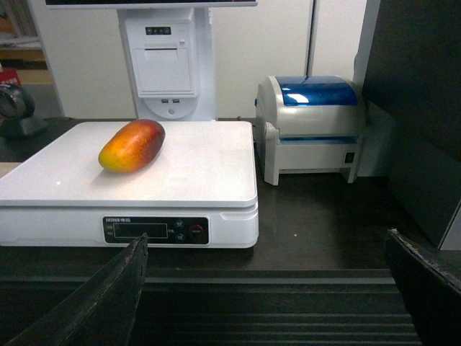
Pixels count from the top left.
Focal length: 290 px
Query: What's the horizontal offset of the white-and-blue label printer located at x=310, y=126 from the tool tip in this view?
Result: Right by 10.7 cm.
Query: Must the end effector translate rightward to align with the dark red mango located at x=133, y=145?
Result: No.
Query: if the hand moves 60 cm straight ahead, does it still fall short of the dark red mango located at x=133, y=145
Result: No.
Query: How far must the jaws travel forward to reach the level of the white-and-blue label printer located at x=310, y=126?
Result: 38.6 cm.
